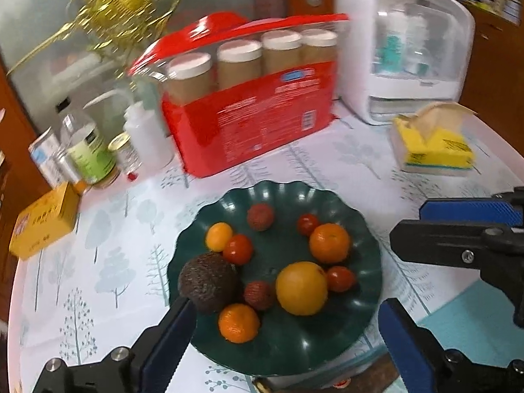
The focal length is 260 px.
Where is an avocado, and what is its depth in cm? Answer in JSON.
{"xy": [209, 280], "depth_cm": 23.4}
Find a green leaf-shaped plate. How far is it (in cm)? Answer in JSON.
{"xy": [289, 345], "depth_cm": 24.4}
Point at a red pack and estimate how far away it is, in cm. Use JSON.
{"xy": [244, 88], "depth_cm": 29.8}
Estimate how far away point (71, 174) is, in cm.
38.0
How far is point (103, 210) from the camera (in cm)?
38.4
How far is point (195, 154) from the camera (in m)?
0.35
